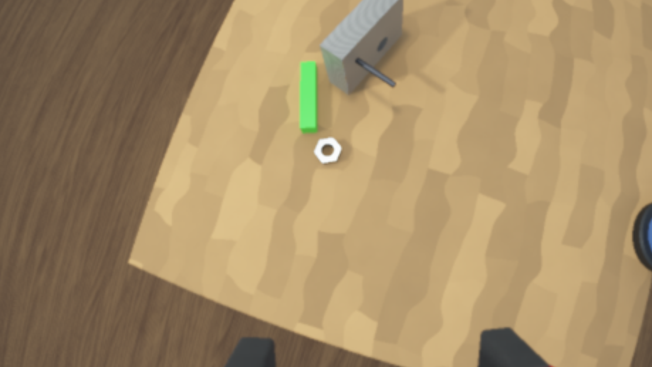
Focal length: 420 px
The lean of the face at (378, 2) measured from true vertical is 90 degrees.
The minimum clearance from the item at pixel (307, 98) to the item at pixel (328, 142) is 0.6 inches.
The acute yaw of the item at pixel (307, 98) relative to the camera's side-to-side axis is 89 degrees.
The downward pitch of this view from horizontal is 75 degrees.
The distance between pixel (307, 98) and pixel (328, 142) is 2.3 inches.
